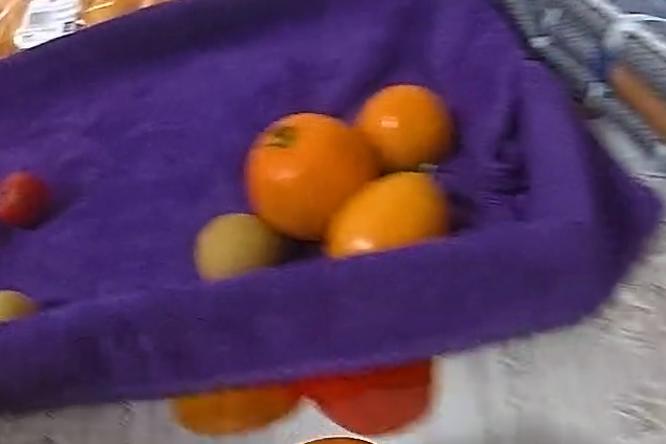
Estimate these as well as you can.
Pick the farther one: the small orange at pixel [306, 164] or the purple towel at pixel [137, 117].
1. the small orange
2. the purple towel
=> 2
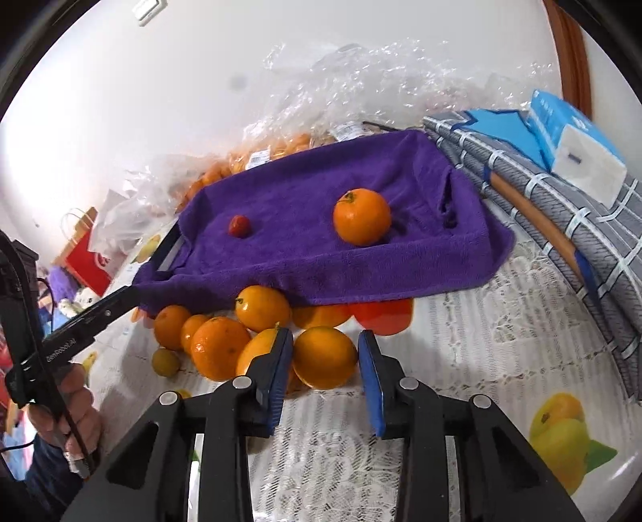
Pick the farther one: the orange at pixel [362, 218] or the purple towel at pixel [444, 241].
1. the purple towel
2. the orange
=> 2
